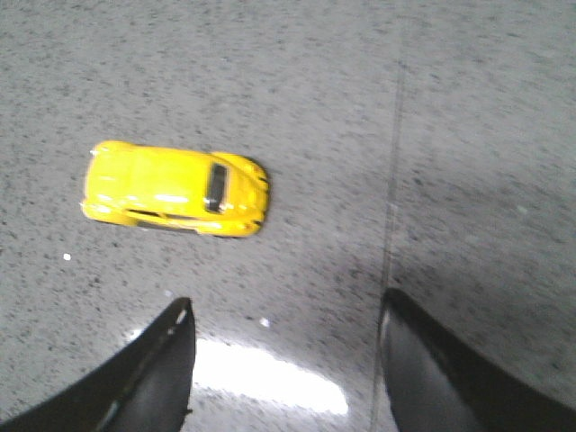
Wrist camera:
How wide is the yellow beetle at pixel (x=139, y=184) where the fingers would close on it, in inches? 1.7 in or so.
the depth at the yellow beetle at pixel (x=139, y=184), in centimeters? Around 23.9 cm.
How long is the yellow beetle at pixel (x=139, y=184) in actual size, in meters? I'd guess 0.103 m.
